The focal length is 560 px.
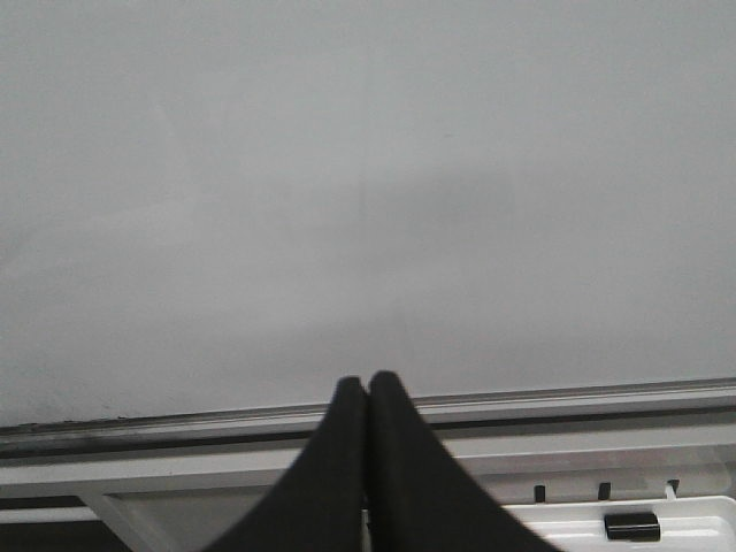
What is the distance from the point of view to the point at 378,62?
191 millimetres

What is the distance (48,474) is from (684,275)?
399 mm

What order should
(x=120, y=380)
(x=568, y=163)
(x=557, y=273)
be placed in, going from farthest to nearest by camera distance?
(x=120, y=380) → (x=557, y=273) → (x=568, y=163)

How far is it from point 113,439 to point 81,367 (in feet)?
0.198

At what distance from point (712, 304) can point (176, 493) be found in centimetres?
35.3

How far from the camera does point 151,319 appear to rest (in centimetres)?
27.6

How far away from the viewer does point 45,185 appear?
0.232 m

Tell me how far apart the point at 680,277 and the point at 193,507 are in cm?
35.4

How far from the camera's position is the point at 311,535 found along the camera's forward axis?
63mm

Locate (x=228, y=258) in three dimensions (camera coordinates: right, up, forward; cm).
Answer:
(-6.4, 0.3, 24.9)

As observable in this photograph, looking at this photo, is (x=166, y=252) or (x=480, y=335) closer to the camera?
(x=166, y=252)

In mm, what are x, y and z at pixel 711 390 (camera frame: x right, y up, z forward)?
(167, -62, 281)

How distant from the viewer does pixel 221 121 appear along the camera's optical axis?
20.9 centimetres

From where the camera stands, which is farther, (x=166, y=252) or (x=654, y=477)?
(x=654, y=477)

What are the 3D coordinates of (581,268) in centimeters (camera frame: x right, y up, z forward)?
(8.8, -0.2, 24.0)

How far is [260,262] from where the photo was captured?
0.249 m

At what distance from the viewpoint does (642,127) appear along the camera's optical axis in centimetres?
19.9

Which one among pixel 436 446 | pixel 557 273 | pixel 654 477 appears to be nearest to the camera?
pixel 436 446

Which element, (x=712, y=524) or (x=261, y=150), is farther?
(x=712, y=524)

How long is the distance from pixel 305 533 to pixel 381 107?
162 millimetres

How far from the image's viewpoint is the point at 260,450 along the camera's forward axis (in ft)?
1.183

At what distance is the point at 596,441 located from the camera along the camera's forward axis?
1.053 ft

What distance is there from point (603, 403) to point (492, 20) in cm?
20.1
